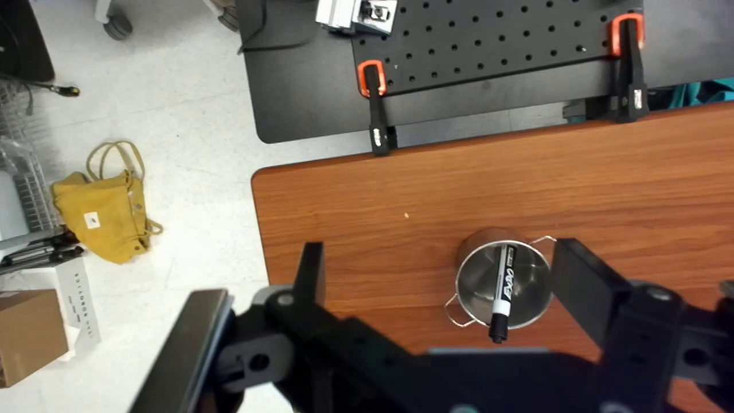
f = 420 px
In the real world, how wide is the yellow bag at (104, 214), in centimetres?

28cm.

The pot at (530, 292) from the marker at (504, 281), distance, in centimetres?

3cm.

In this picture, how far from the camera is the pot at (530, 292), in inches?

18in.

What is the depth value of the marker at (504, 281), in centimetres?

46cm.

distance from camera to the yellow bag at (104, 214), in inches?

56in.

